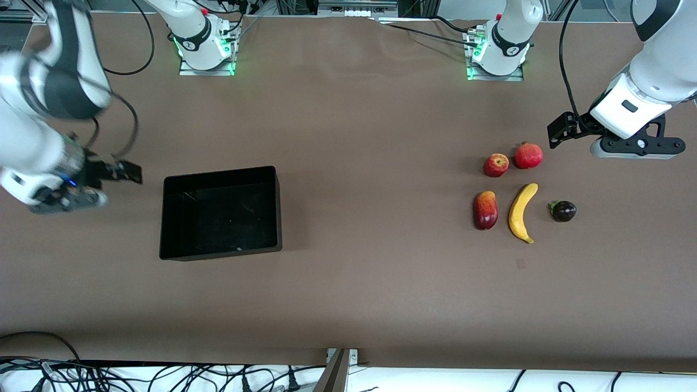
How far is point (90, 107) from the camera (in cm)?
55.7
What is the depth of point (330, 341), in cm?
97.1
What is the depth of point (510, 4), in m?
1.043
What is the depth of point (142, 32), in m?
1.313
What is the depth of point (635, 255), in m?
1.052
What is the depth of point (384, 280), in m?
1.030
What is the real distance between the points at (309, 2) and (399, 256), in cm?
198.1
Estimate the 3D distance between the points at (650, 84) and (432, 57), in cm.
88.0
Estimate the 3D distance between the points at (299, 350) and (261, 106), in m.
0.783
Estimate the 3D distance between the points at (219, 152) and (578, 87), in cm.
124.9
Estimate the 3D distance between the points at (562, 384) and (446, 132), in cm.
79.3
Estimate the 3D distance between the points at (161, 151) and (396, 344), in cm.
94.5
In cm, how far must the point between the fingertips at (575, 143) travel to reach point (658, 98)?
23.5
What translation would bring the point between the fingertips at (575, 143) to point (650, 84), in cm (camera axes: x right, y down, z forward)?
-5.2, -4.4, -23.5
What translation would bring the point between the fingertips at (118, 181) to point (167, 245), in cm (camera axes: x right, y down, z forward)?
1.5, 17.4, 19.1
